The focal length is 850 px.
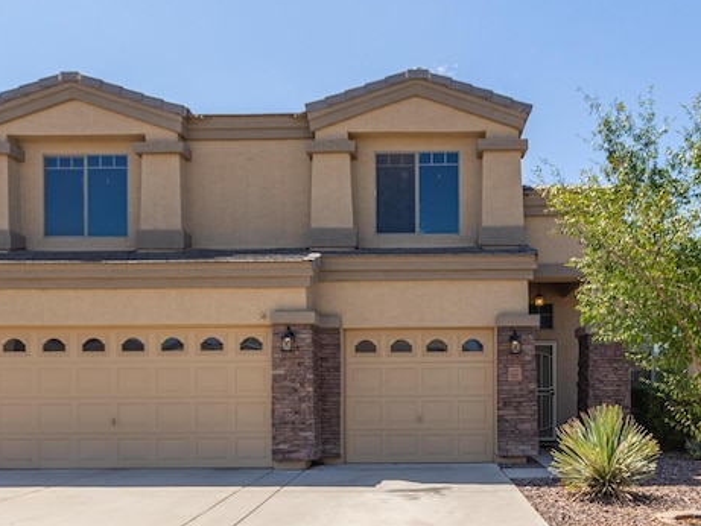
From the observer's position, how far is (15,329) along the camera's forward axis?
15.1 metres

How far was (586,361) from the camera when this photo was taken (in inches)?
653

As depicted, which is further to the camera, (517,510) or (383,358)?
(383,358)

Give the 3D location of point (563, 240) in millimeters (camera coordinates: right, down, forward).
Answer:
(4113, -426, 16708)

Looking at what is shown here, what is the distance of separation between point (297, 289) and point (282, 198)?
9.23 feet

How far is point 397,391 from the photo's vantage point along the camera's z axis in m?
15.5

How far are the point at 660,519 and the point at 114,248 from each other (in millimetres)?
11186

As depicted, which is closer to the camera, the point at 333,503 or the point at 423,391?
the point at 333,503

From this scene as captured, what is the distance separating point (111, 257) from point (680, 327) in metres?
10.2

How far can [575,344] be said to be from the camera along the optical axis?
59.3ft

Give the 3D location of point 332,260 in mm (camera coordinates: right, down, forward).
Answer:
(-333, -41, 15447)

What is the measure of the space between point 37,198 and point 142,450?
5.69 m

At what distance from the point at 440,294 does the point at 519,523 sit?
5984 millimetres

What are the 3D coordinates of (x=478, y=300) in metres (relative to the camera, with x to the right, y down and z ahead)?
(2.29, 0.67, 15.44)

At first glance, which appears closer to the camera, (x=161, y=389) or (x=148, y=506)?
(x=148, y=506)

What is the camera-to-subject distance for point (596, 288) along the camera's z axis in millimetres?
10125

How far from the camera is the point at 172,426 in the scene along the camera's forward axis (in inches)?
589

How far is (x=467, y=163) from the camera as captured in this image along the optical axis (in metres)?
16.7

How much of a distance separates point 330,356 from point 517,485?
13.7 feet

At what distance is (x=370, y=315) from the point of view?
15.5 meters

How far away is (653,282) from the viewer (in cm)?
926
